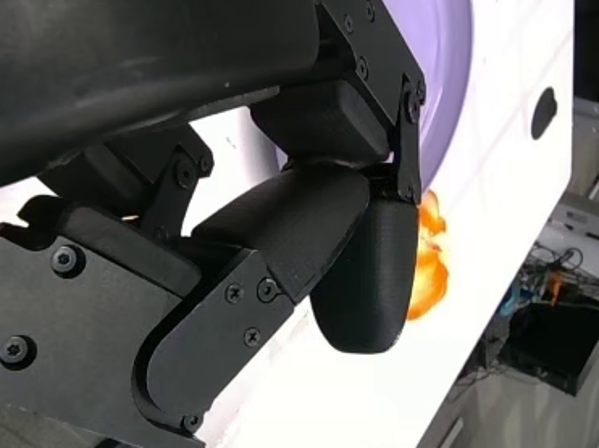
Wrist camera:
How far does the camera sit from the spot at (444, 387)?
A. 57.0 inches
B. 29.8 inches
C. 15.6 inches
B.
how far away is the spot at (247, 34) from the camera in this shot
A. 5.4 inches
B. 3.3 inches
B.
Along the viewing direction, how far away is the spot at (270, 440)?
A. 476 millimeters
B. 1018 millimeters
A.
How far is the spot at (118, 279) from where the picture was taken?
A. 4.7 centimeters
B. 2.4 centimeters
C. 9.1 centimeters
C.
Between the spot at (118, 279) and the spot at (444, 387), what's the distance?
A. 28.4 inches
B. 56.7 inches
A.
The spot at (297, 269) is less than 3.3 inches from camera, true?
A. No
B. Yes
A.
